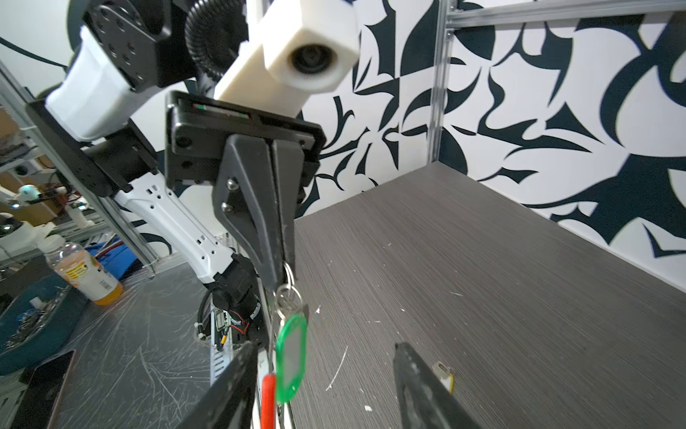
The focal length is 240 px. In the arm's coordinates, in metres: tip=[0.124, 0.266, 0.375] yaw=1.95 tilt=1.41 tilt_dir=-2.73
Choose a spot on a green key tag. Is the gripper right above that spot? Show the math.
Green key tag: pixel (291, 340)
Spot straight below the gripper: below the picture
Offset right in the picture ≈ -0.020 m
Offset up in the picture ≈ 0.017 m
Picture right, in the arm's axes = (cos(yaw), sin(yaw)) = (cos(1.95), sin(1.95)) = (-0.370, 0.929)
Picture up, in the arm's axes = (-sin(yaw), cos(yaw)) = (-0.929, -0.370)
Move = offset right * picture right + offset up * picture up = -0.020 * (-0.370, 0.929) + 0.017 * (-0.929, -0.370) = (-0.008, -0.025) m
Goal = tip + move = (0.124, 0.266) + (-0.008, -0.025) = (0.116, 0.241) m
Length of the move = sqrt((-0.008)^2 + (-0.025)^2) = 0.026 m
Lined up (within 0.02 m)? 0.026 >= 0.02, so no
